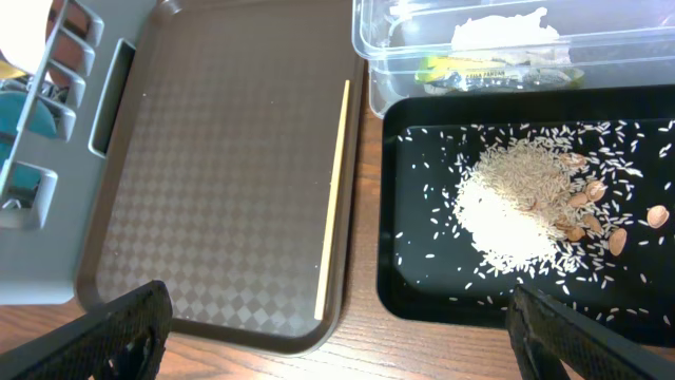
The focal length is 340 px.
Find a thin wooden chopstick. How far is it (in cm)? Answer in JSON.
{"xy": [327, 249], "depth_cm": 32.0}
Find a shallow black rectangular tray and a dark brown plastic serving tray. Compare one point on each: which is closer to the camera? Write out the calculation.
Shallow black rectangular tray: at (420, 281), depth ≈ 29.8 cm
Dark brown plastic serving tray: at (212, 209), depth ≈ 36.6 cm
Depths: 29.8 < 36.6
Answer: shallow black rectangular tray
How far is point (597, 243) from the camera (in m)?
0.272
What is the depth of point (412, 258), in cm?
30.4
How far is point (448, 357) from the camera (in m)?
0.277
